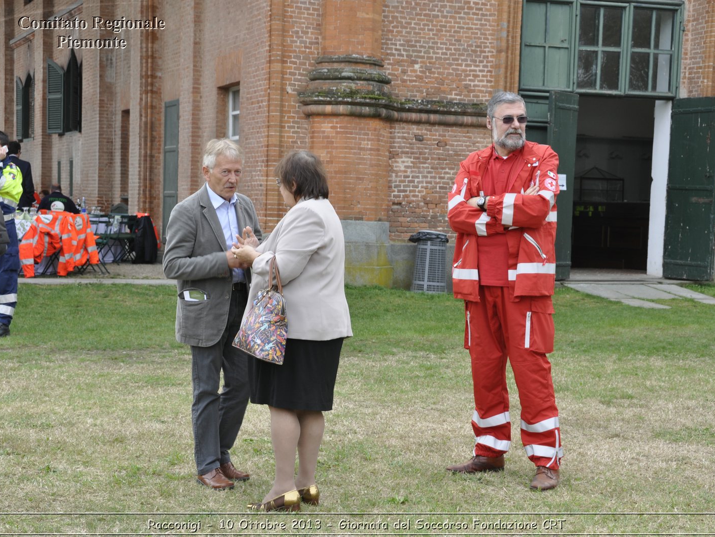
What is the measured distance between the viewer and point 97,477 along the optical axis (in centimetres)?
498

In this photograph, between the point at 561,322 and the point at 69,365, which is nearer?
the point at 69,365

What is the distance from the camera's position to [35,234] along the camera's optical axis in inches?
587

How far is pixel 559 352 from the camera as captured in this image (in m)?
9.52

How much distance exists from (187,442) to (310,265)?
201 centimetres

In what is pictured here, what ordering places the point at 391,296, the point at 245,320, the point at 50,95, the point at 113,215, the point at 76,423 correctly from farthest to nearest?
1. the point at 50,95
2. the point at 113,215
3. the point at 391,296
4. the point at 76,423
5. the point at 245,320

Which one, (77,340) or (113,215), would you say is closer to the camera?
(77,340)

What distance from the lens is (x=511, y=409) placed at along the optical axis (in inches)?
276

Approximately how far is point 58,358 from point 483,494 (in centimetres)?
525

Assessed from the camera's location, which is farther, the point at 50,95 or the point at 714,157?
the point at 50,95

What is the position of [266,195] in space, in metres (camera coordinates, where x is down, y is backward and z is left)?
(-1.22, -14.58, 1.53)

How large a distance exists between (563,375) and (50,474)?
4950mm

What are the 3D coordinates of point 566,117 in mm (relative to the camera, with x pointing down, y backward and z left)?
(-2656, -15306, -3686)

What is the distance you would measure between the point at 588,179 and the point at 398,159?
1128cm

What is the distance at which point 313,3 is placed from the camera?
46.4 ft

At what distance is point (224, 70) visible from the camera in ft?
52.7

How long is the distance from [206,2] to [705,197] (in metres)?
10.2

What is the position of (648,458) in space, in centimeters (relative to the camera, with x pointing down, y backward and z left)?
(122, -561, -188)

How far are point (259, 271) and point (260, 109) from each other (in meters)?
10.7

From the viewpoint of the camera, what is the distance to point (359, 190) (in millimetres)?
14109

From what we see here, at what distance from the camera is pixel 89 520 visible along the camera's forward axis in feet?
14.1

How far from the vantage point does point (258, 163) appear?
14.7 meters

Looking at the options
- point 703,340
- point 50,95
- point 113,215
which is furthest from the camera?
point 50,95
